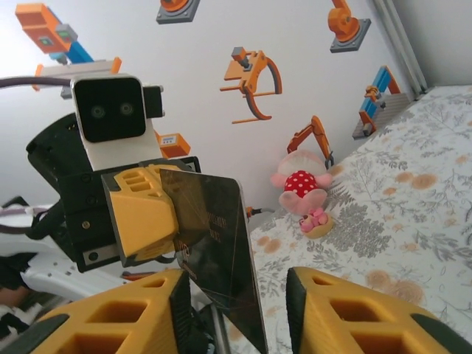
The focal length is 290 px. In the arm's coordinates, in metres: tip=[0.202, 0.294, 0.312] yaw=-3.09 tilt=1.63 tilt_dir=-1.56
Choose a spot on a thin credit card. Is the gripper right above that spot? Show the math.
Thin credit card: at (212, 243)
Where the gripper would land: (238, 282)
Offset right in the image ≈ -0.005 m
Offset up in the image ≈ 0.014 m
Image right, in the arm's axes = (cos(yaw), sin(yaw)) = (cos(-3.09), sin(-3.09)) = (-0.999, -0.052)
Image up, in the arm's axes = (-sin(yaw), cos(yaw)) = (0.052, -0.999)
Move = offset right × image right + offset up × image up = -0.005 × (-0.999, -0.052) + 0.014 × (0.052, -0.999) = (0.006, -0.014) m
Goal = tip + move = (0.202, 0.294) + (0.006, -0.014) = (0.208, 0.280) m
Length of the move = √(0.006² + (-0.014)²) = 0.015 m
Lined up (within 0.02 m)? 0.015 < 0.02, so yes
